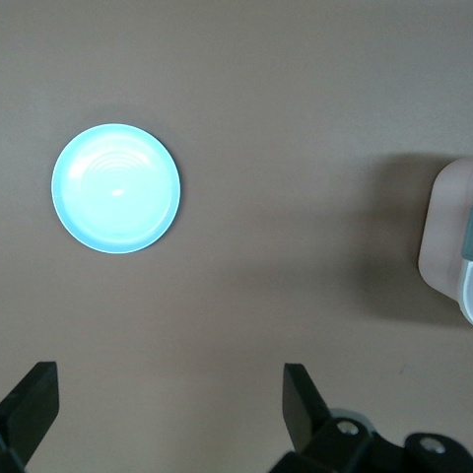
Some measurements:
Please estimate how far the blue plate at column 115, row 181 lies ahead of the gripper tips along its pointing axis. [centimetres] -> 40.5
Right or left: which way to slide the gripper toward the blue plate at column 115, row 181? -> left
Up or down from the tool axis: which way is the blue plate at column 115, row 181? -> up
